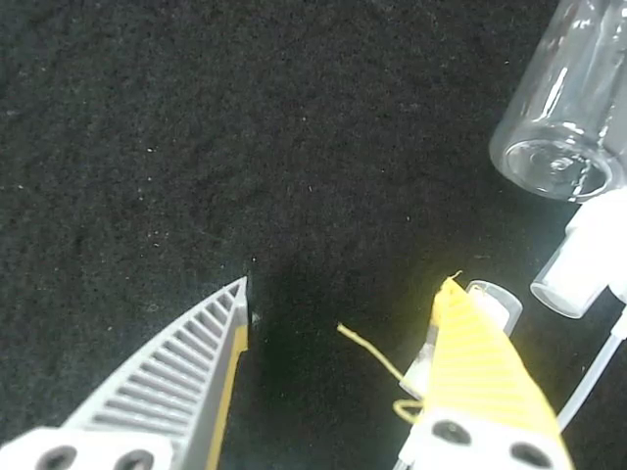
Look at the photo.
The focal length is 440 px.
how far is the surface at [446, 248] from the surface at [125, 70] in real life
(A) 5 cm
(B) 8 cm
(C) 19 cm
(D) 12 cm
D

i need the depth for the surface at [409, 297]
(A) 32 cm
(B) 7 cm
(C) 15 cm
C

So how far away from us is the surface at [395, 324] in this picture?
(A) 15 cm
(B) 21 cm
(C) 31 cm
(D) 10 cm
A

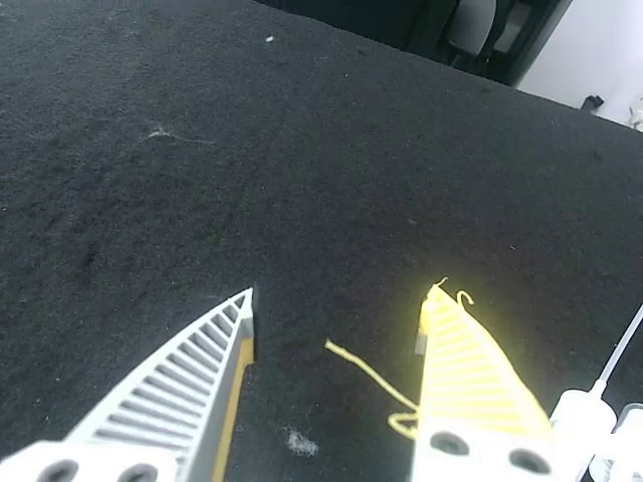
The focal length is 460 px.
how far is the surface at [529, 218] from the surface at [356, 83] in real life
(A) 16 cm
(B) 23 cm
(C) 32 cm
(D) 12 cm
A

i need the depth for the surface at [253, 371]
(A) 34 cm
(B) 20 cm
(C) 12 cm
(D) 7 cm
B

So how far away from us is the surface at [602, 229] in this picture?
(A) 30 cm
(B) 19 cm
A

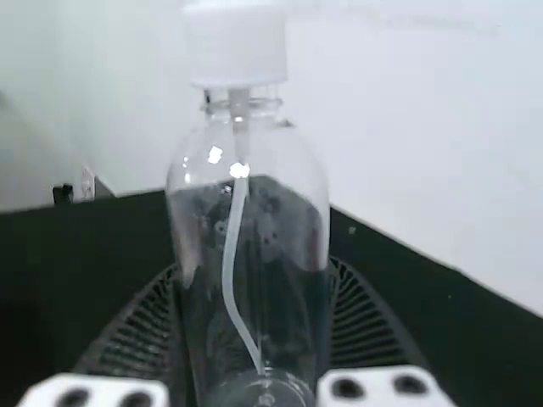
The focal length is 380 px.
how far is the surface at [421, 256] from the surface at [75, 333] in real life
(A) 30 cm
(B) 17 cm
A

i need the depth for the surface at [88, 137]
(A) 34 cm
(B) 99 cm
(C) 59 cm
B

So how far away from us is the surface at [75, 333] in this picture?
(A) 7 cm
(B) 13 cm
(C) 24 cm
C

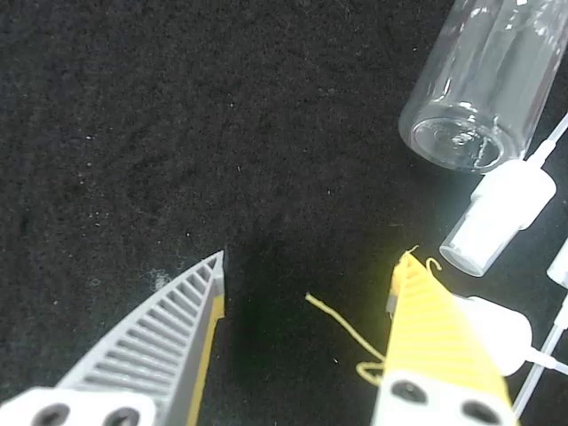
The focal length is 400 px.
how far is the surface at [103, 170] from the surface at [103, 198] in real life
[cm] A rough figure will do.
1 cm

i need the depth for the surface at [414, 346]
(A) 19 cm
(B) 9 cm
(C) 5 cm
B

So how far away from us is the surface at [103, 170] in this picture?
(A) 14 cm
(B) 7 cm
A

